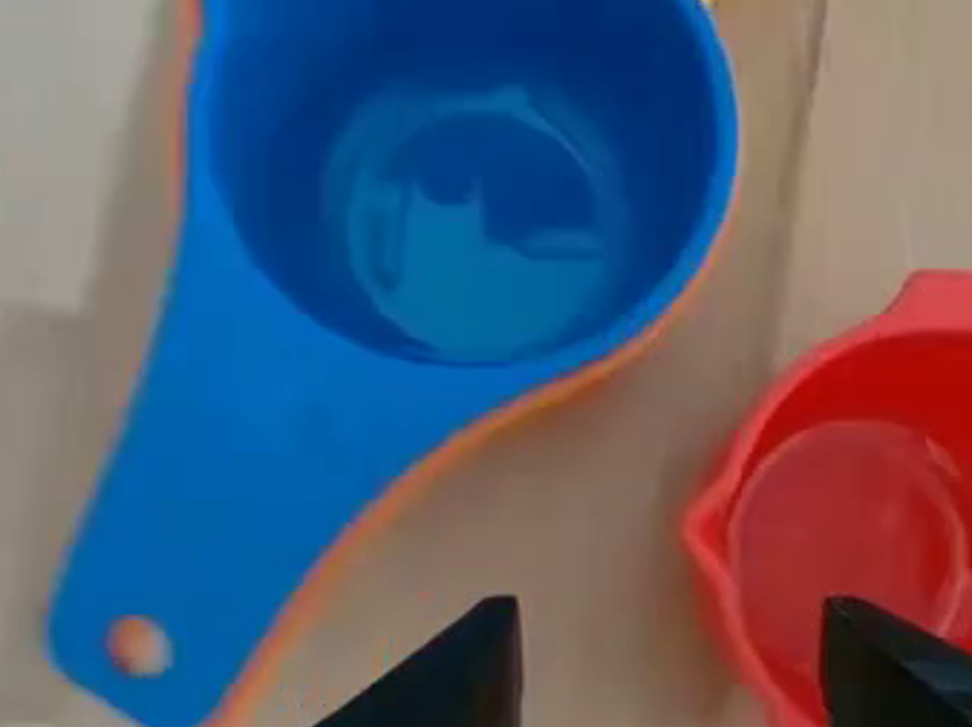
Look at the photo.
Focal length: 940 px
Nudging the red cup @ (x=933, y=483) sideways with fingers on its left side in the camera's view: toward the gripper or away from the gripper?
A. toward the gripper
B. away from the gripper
B

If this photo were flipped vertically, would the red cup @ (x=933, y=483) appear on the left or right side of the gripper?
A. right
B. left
A

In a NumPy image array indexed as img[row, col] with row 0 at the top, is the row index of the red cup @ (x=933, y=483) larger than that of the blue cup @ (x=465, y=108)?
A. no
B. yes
B

